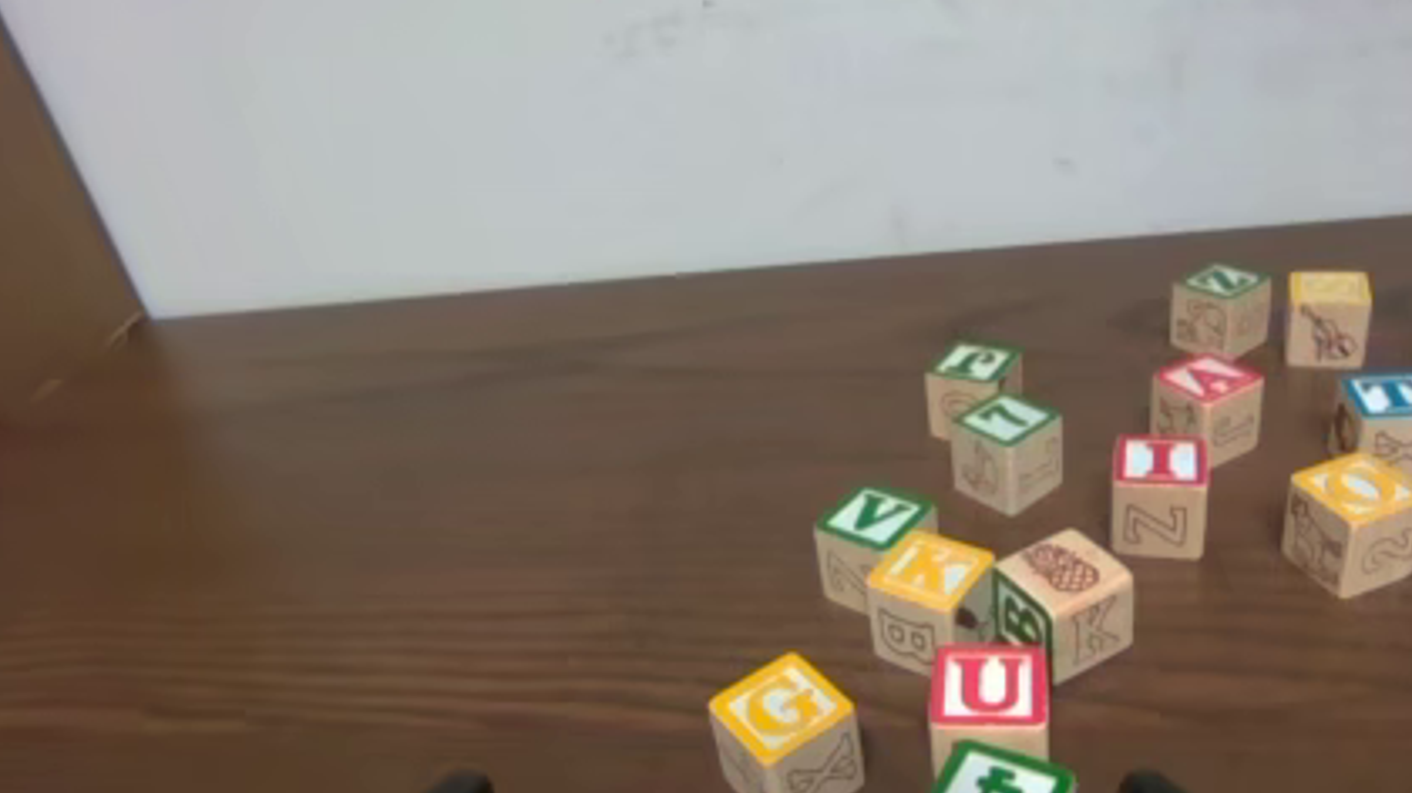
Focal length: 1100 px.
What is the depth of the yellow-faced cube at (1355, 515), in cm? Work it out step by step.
Actual span ≈ 4.7 cm
Opposite edges: (1341, 596), (1366, 454)
Span in pixels = √((1366 − 1341)² + (596 − 454)²) = 144 px
Depth = focal length × actual span ÷ span in pixels = 1100 × 4.7 ÷ 144 = 35.9 cm
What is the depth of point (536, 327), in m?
0.604
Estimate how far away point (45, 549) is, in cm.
47.7
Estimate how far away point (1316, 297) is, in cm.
44.1
